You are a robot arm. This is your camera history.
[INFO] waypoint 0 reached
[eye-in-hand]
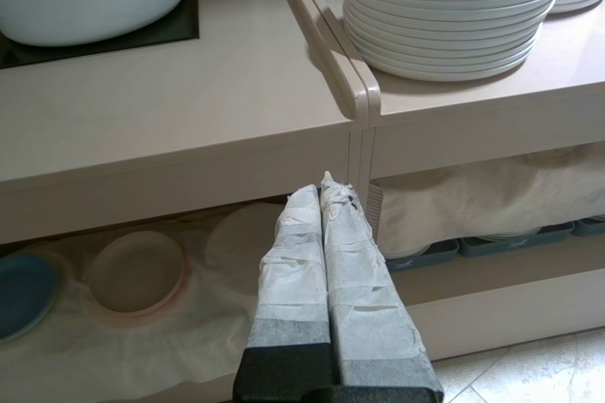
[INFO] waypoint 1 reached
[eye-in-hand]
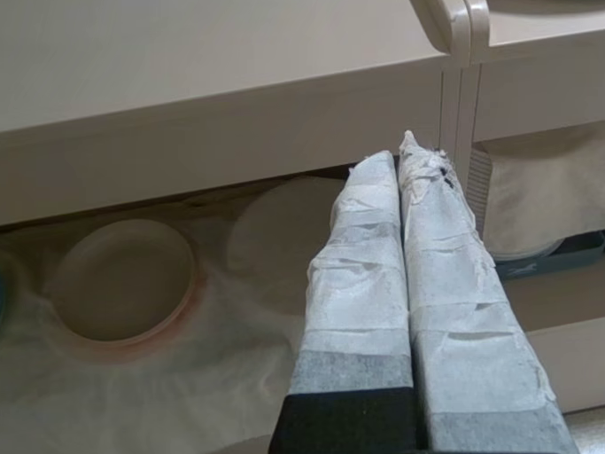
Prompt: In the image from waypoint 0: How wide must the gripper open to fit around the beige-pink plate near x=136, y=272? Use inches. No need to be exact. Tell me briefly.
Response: Approximately 8 inches.

